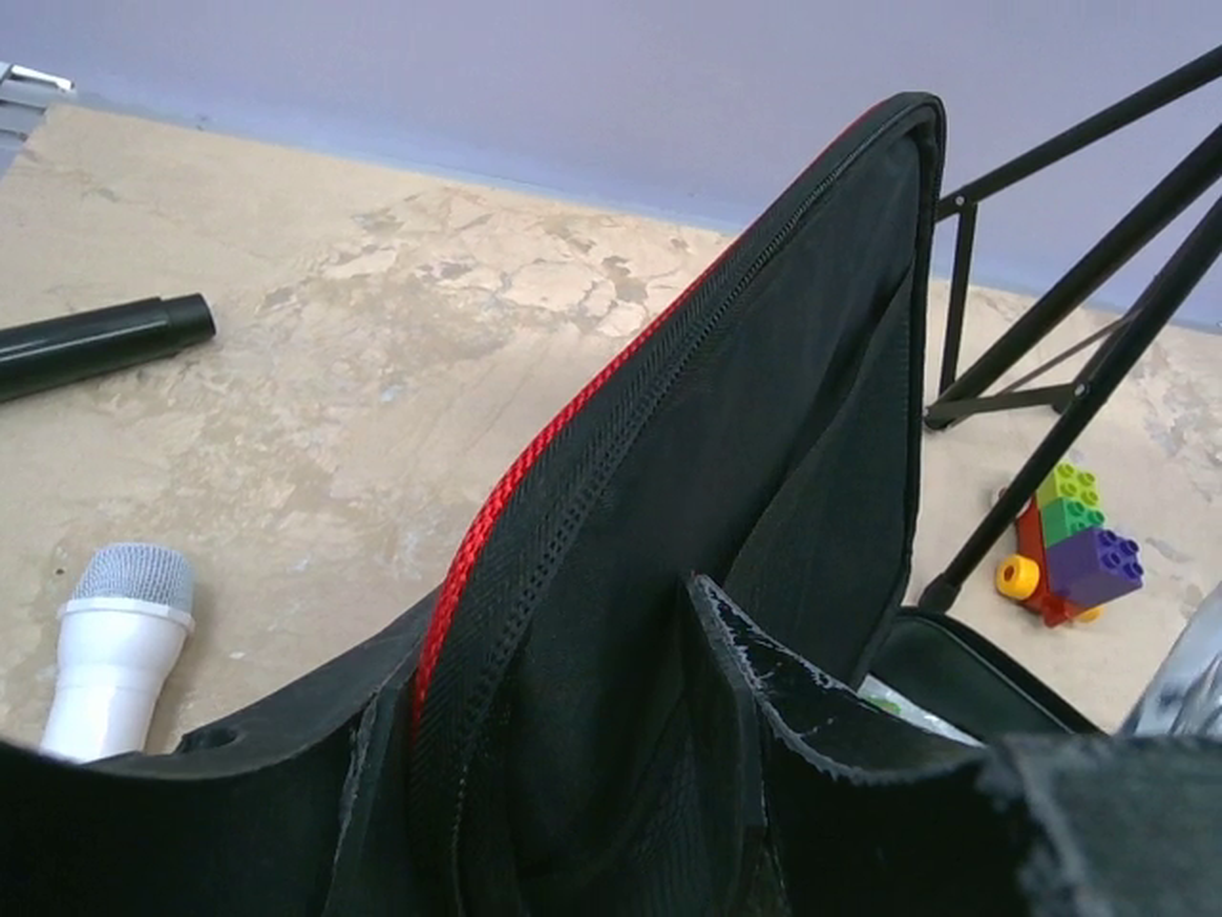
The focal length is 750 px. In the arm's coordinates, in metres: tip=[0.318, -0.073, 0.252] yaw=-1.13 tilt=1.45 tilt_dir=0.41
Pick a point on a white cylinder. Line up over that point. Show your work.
White cylinder: at (121, 644)
Where the gripper would land: (582, 587)
Error right in the image ≈ -0.148 m
Error up in the image ≈ 0.045 m (measured in the arm's xy plane; from this camera angle, the point appears below the landing spot)
Image right, in the arm's axes = (cos(yaw), sin(yaw)) = (cos(-1.13), sin(-1.13)) = (0.427, -0.904)
Image up, in the arm's axes = (-sin(yaw), cos(yaw)) = (0.904, 0.427)
Move = error right × image right + error up × image up = -0.148 × (0.427, -0.904) + 0.045 × (0.904, 0.427) = (-0.023, 0.153) m
Goal = tip + move = (0.318, -0.073) + (-0.023, 0.153) = (0.295, 0.080) m
Length of the move = √((-0.023)² + 0.153²) = 0.155 m
Already lined up (within 0.02 m)? 0.155 ≥ 0.02, so no
